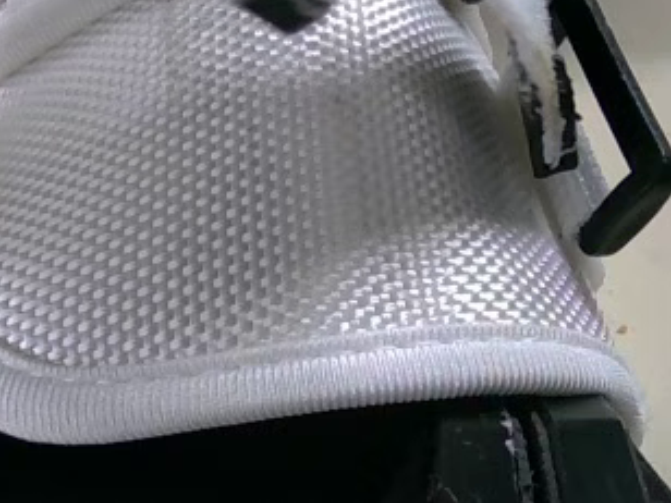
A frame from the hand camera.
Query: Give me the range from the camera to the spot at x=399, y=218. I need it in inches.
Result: 3
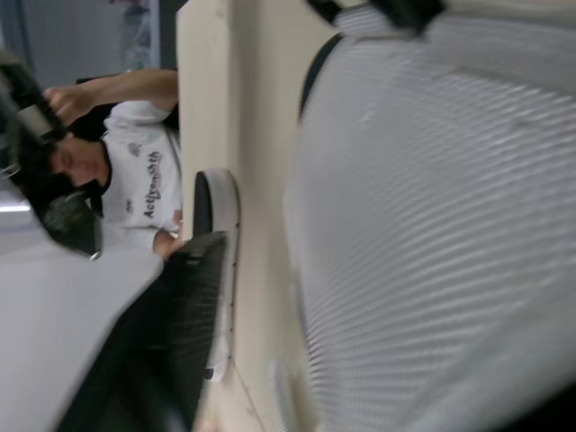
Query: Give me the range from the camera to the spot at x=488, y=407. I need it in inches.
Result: 3
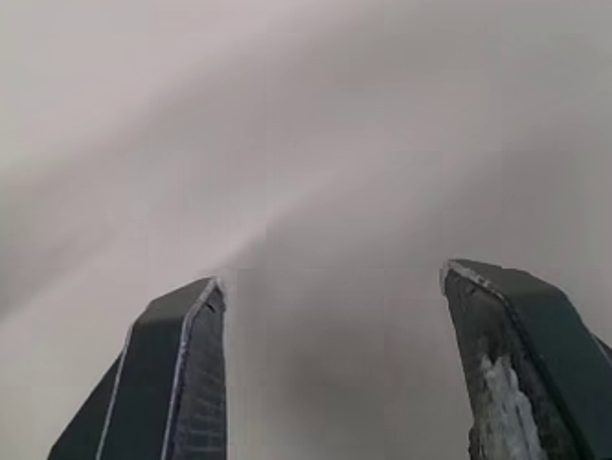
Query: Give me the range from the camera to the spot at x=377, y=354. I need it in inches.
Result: 4
